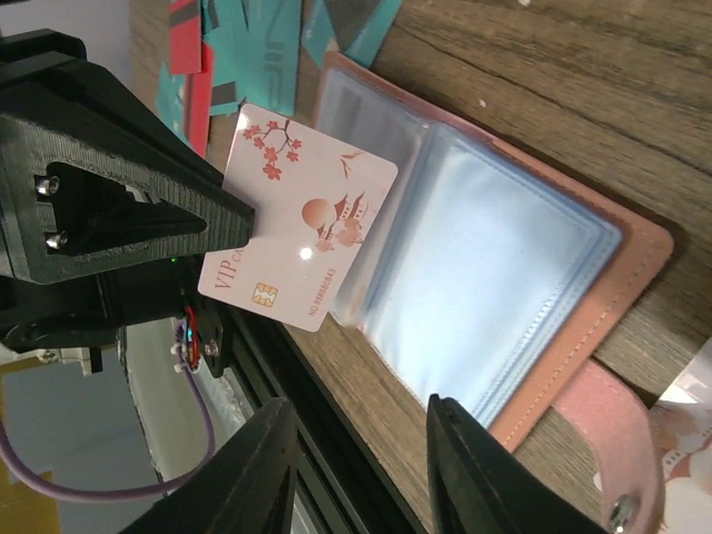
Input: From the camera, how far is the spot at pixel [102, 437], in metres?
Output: 3.207 metres.
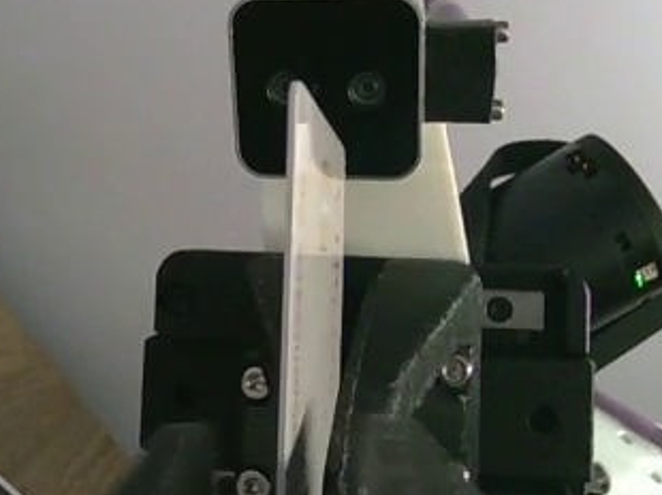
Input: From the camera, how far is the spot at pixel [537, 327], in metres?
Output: 0.197 metres.
